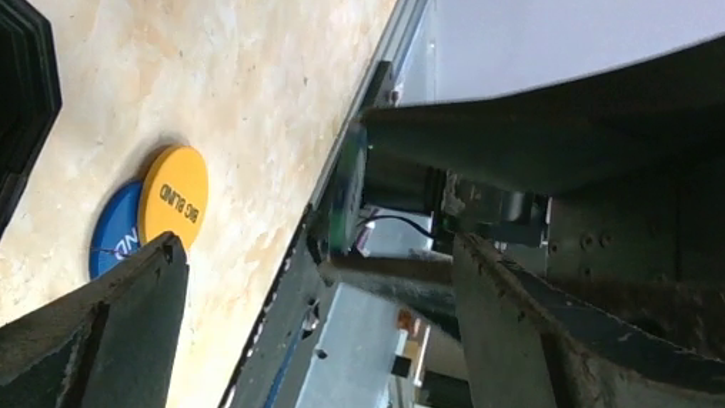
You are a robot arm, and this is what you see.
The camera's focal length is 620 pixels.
[request] In a straight line, how far is the yellow disc at pixel (176, 181) from the fingertips (metres)? Just the number.
[reply] 0.11
[request] Robot, how far forward along the gripper's axis is the blue disc at pixel (117, 236) from your fingertips (metres)? Just the number.
[reply] 0.04
[request] Give me the side offset to the blue disc at pixel (117, 236), measured from the fingertips. [metres]
[reply] 0.07 left
